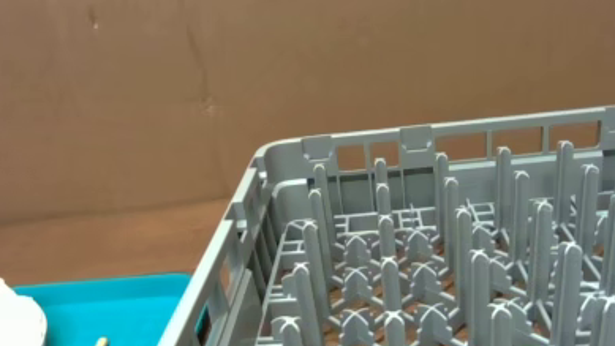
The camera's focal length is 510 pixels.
What's the range from the camera to the spot at pixel <324, 231>? Roughly is fine.
Answer:
46 cm
Tell me if the spot at pixel <365, 51> is nearer to the camera than 70 cm.
Answer:
yes
Where along the depth axis is the spot at pixel <467, 158>, counting from the camera? Roughly is fine.
Answer:
49 cm
From where this photo was taken, how far away is the spot at pixel <509, 32>? Roughly is fine.
Answer:
54 cm
Depth of the spot at pixel <416, 165> from the viewer? Roughly is fine.
Answer:
49 cm
Straight-line distance, the spot at pixel <416, 165> to the spot at pixel <365, 51>? Roughly is fine.
Answer:
15 cm
How much is the distance from the spot at pixel <147, 272> to the spot at pixel <467, 158>? Roughly is fine.
Answer:
33 cm
